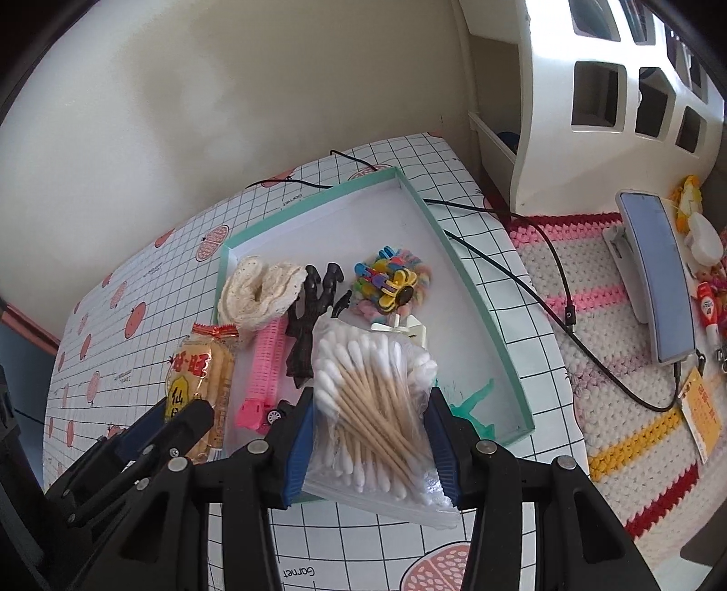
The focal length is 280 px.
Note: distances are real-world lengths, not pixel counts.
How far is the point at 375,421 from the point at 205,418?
0.314 ft

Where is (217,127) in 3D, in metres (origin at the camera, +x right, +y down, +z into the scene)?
(-0.271, -0.349, 0.363)

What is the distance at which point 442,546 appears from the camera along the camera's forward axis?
138 millimetres

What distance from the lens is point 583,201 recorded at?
208 millimetres

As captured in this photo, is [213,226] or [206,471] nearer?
[206,471]

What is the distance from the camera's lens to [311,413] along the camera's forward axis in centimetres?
10.3

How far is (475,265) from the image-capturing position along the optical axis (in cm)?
23.2

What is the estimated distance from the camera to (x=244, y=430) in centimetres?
21.2

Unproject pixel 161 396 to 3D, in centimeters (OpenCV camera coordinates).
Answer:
(-24.9, 9.1, 26.2)

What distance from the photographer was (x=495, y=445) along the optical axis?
0.250 feet

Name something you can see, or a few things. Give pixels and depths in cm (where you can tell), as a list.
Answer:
- black claw-shaped toy [314, 314]
- crocheted mat [605, 318]: 18.3 cm
- green-rimmed tray [473, 291]: 19.3 cm
- pink toy truck [266, 373]: 20.8 cm

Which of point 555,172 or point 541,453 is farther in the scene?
point 555,172

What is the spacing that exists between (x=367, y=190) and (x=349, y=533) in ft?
1.084

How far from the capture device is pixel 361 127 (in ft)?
1.351

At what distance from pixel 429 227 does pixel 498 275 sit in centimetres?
7.7

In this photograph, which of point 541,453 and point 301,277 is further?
point 301,277

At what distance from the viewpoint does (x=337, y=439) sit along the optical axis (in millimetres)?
103

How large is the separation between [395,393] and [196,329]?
13.9 centimetres
